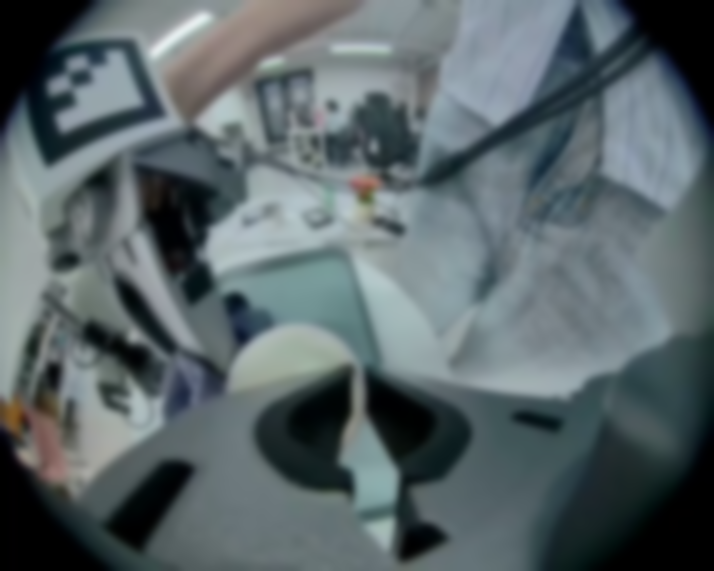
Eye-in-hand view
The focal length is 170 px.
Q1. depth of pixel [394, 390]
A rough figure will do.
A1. 74 mm

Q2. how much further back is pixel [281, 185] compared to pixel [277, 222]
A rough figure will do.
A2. 1669 mm

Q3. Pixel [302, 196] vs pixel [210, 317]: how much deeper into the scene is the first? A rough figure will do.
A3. 912 mm

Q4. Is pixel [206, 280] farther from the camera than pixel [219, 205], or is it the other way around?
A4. Pixel [219, 205]

